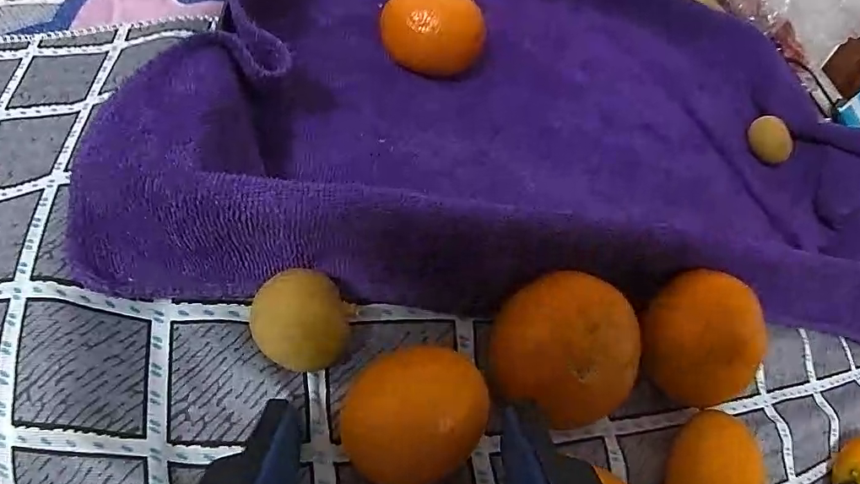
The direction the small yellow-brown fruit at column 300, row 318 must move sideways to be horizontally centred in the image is right.
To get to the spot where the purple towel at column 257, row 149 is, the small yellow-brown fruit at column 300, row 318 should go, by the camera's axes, 2 centimeters left, 5 centimeters up and 2 centimeters forward.
